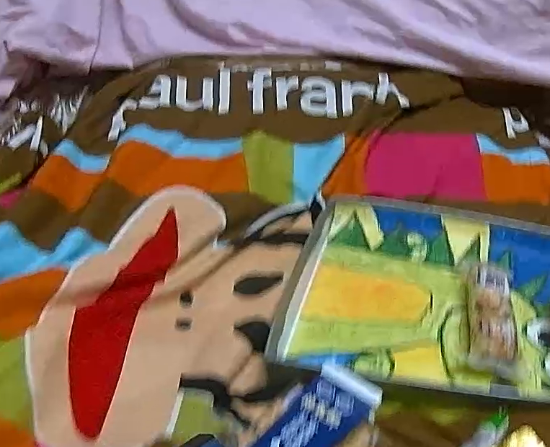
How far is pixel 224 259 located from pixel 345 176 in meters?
0.178

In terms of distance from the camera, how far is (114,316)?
0.403 meters

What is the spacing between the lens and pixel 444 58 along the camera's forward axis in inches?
27.65

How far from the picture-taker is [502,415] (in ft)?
1.088

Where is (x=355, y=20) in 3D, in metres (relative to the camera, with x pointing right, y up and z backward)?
(0.101, 0.293, -0.723)

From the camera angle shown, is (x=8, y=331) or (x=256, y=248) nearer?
(x=8, y=331)

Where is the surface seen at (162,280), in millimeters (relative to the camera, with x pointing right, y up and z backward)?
(-99, -46, -459)

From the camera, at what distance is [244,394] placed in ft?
1.233

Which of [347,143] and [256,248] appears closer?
[256,248]

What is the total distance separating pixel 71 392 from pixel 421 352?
0.275 metres

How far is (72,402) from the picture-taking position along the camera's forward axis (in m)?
0.333

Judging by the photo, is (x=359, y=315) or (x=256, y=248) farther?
(x=256, y=248)

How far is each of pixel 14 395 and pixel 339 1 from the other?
650 mm

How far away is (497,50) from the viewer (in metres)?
0.679

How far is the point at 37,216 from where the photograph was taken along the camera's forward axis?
473 millimetres

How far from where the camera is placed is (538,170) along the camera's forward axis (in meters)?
0.612

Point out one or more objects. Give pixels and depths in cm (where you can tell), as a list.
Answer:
- clear tray (305, 257)
- colourful blanket (104, 214): 48.9 cm

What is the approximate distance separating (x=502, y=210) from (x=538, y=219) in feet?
0.156
